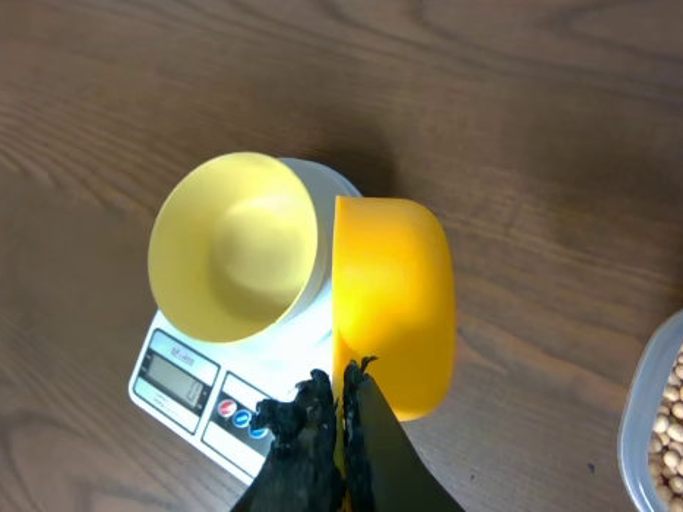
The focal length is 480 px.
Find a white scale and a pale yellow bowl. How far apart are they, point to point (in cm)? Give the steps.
White scale: pixel (201, 382), depth ≈ 34.5 cm
Pale yellow bowl: pixel (233, 236), depth ≈ 33.6 cm
Difference across the image ≈ 10.9 cm
Depth difference = 34.5 - 33.6 = 0.9 cm
Straight-line distance = √(difference across the image² + depth difference²) = √(10.9² + 0.9²) = 10.9 cm
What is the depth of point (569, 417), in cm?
27.6
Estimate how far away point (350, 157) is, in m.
0.368
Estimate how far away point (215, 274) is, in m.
0.334
